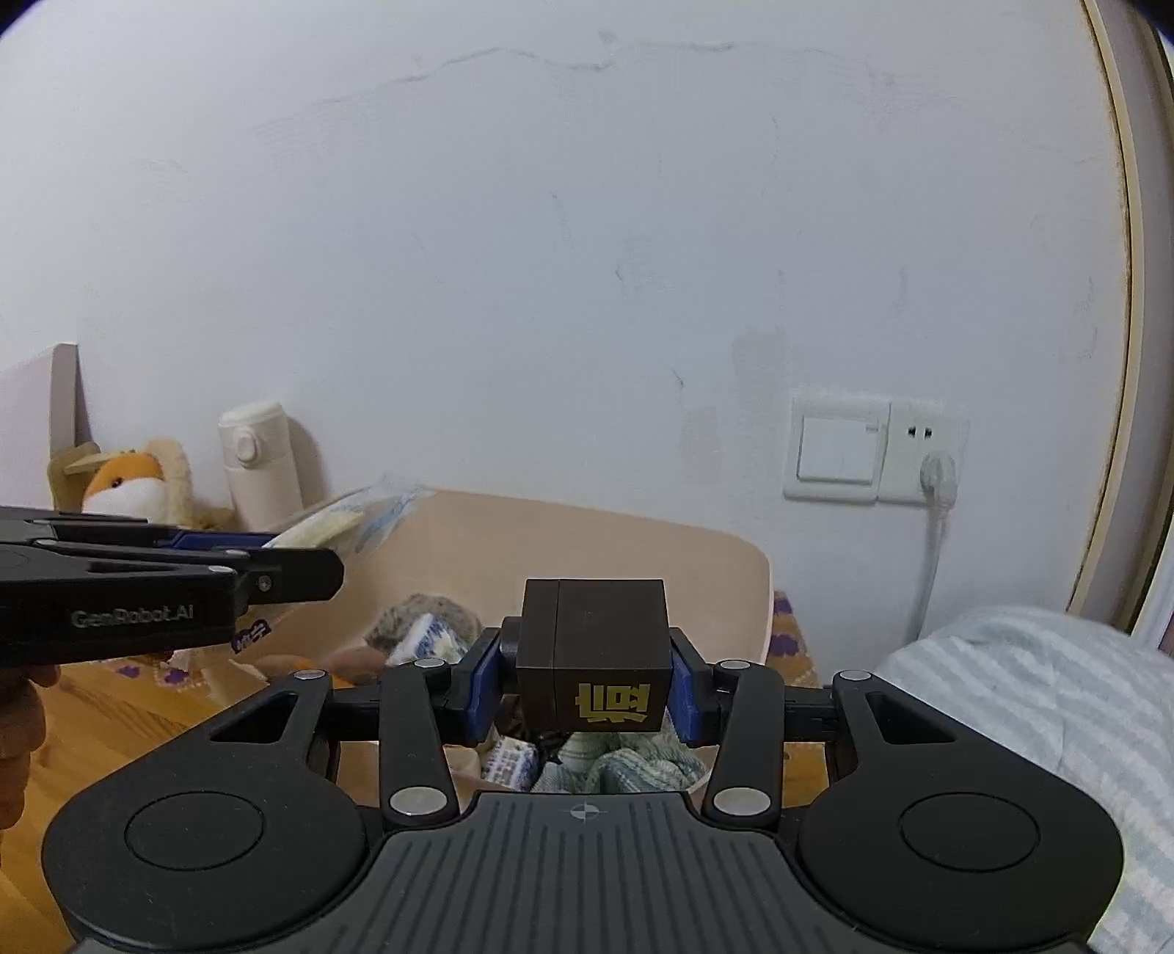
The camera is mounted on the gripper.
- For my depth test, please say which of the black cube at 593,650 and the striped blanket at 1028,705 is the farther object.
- The striped blanket, it's more distant.
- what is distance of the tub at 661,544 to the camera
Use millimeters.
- I'd estimate 330 mm.
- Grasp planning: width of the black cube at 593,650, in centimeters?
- 3.2 cm, roughly.
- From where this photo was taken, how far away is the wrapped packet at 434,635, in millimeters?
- I'd say 337 mm.
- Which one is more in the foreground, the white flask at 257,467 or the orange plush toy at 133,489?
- The orange plush toy sits closer.
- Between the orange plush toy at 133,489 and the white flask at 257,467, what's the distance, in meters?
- Straight line: 0.117 m.
